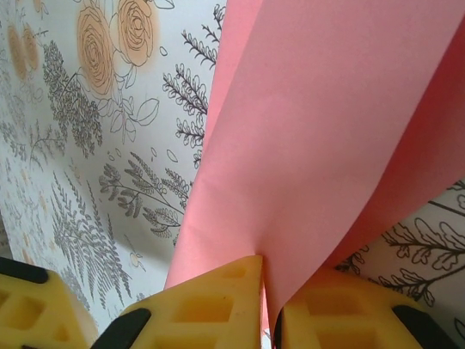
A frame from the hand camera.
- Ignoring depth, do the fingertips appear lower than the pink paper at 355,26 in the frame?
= yes
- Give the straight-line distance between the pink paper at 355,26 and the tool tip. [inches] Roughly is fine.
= 3
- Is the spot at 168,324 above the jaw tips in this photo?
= no
